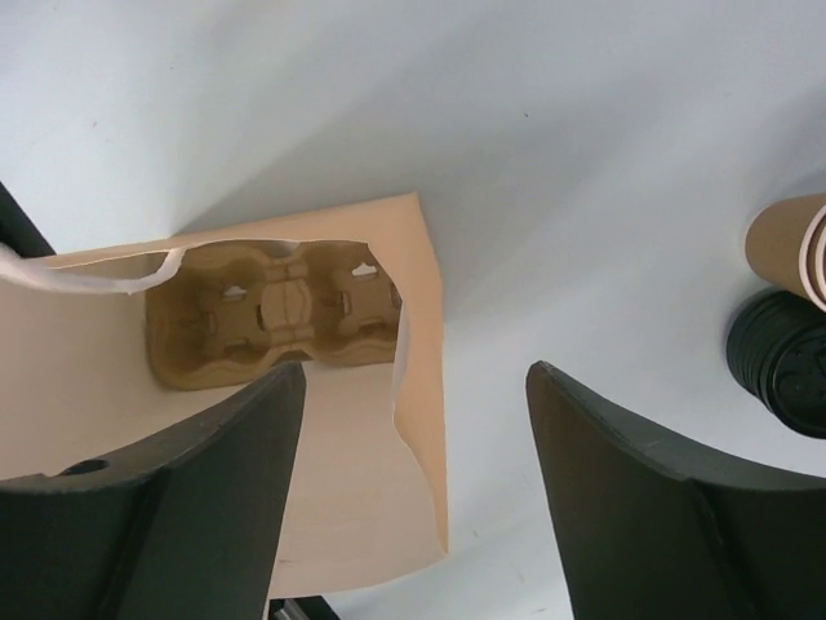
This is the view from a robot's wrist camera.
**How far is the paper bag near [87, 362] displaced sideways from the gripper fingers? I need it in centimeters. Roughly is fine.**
left 21 centimeters

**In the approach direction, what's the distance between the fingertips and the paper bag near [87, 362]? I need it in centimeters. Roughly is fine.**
roughly 9 centimeters

